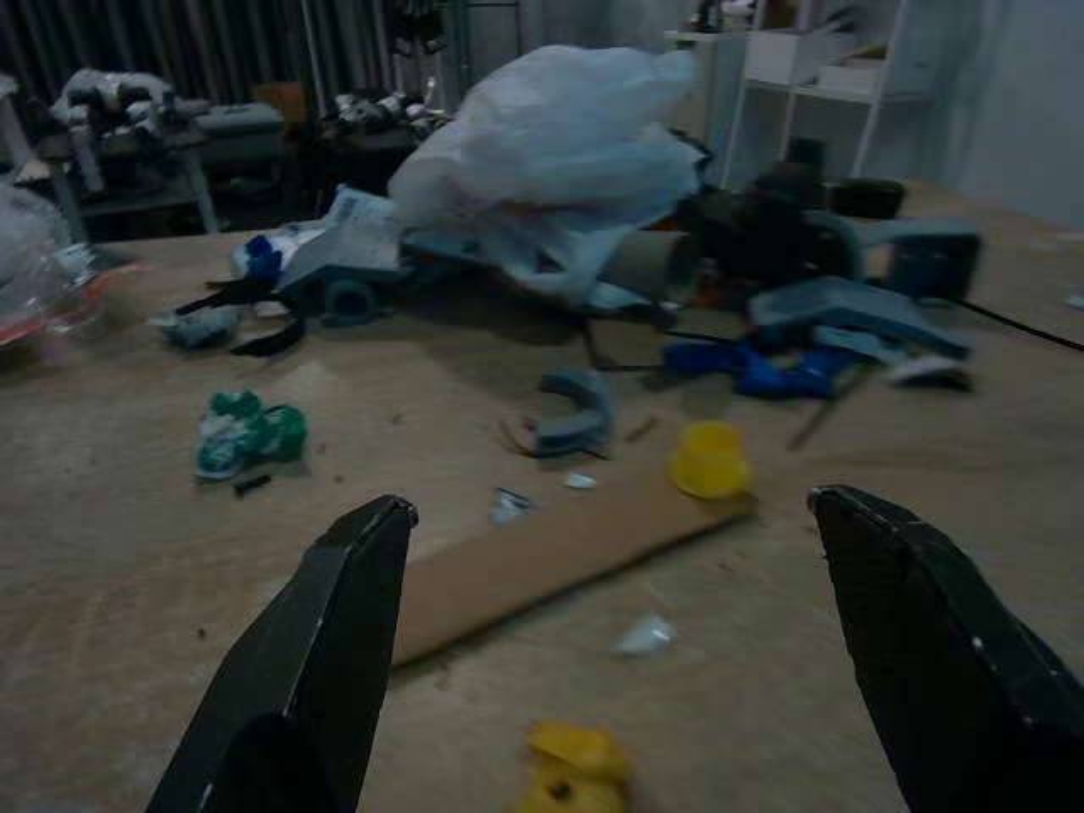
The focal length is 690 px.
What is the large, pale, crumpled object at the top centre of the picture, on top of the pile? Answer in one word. Bag
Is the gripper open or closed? The gripper is open.
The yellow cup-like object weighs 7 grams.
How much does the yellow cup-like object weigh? 7 grams
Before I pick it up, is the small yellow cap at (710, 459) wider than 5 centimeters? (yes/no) no
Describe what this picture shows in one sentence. A dark gripper reaches over a wooden table scattered with a cardboard strip, a yellow cup-like object, crumpled wrappers and grey plastic parts, with a pile of clutter and a big plastic bag behind.
